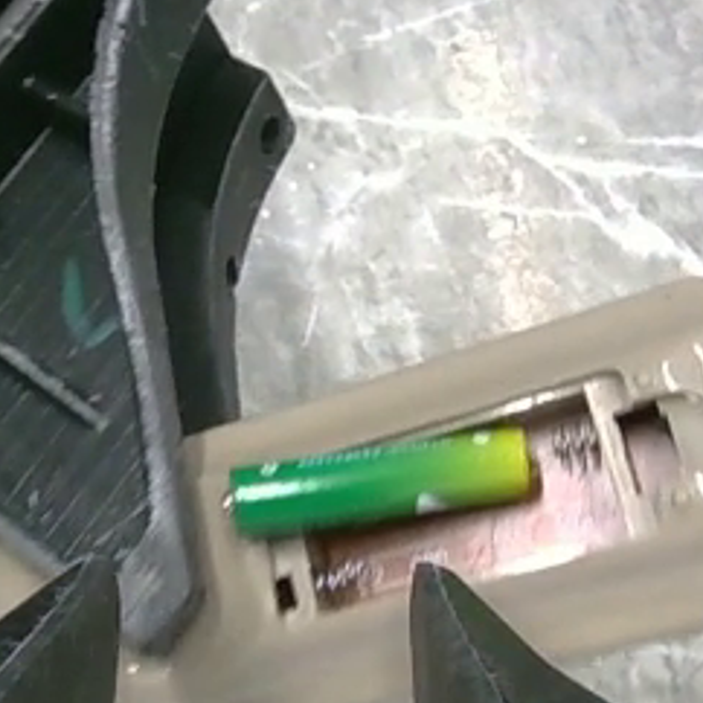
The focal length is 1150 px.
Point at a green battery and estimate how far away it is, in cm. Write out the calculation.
Position in the image: (486, 466)
Edges: (230, 506), (531, 460)
Span in the image = sqrt((531 - 230)^2 + (506 - 460)^2) = 304 px
Physical span ≈ 4.4 cm
Depth = focal length * physical span / span in the image = 1150 * 4.4 / 304 = 16.6 cm
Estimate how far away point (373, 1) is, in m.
0.46
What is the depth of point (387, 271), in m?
0.45
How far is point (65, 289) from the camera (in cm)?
18.7
